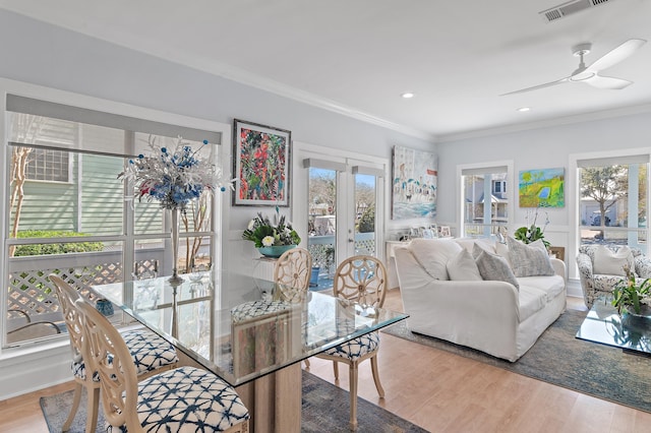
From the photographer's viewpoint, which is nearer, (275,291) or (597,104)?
(275,291)

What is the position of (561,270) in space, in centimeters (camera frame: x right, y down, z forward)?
(277, 64, 422)

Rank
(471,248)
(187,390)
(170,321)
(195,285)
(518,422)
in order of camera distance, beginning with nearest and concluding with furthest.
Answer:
(187,390)
(170,321)
(518,422)
(195,285)
(471,248)

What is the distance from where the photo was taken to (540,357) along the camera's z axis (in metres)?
2.96

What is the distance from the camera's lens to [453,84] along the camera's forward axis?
3848 millimetres

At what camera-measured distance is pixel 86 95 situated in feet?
8.80

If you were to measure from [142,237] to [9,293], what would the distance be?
92cm

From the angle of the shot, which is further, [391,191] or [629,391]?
[391,191]

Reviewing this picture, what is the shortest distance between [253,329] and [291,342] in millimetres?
241

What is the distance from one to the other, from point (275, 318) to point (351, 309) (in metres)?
0.41

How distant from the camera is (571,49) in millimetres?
2959

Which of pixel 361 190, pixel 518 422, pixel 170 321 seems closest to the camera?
pixel 170 321

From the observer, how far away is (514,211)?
18.7 feet

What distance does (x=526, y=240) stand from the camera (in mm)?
5156

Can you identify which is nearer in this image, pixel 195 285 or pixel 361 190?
pixel 195 285

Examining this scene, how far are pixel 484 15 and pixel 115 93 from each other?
2796mm

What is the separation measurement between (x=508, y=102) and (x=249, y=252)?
360cm

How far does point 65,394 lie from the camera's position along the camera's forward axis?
2408 mm

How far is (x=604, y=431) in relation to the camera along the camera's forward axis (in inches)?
78.6

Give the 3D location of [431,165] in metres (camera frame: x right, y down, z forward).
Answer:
(1.88, -0.91, 6.39)

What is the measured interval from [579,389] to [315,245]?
286 centimetres

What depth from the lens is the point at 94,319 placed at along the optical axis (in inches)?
44.5

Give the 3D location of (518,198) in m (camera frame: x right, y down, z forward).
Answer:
(3.02, -0.28, 5.64)
